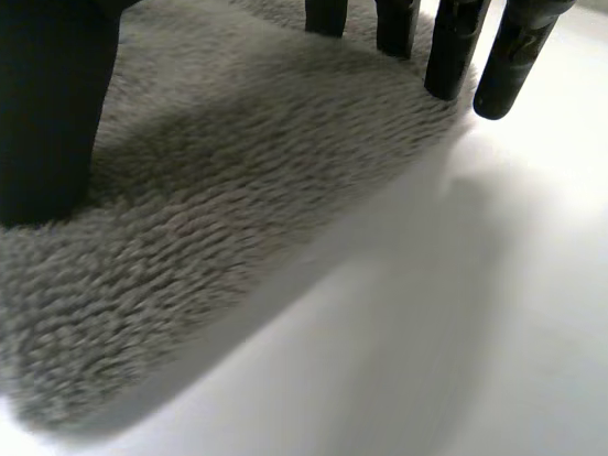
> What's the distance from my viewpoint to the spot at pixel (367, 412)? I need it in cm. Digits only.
14.3
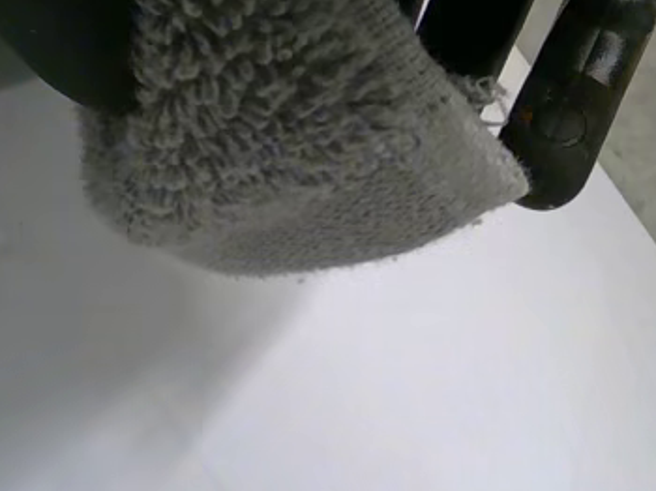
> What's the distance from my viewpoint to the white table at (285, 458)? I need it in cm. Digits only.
22.5
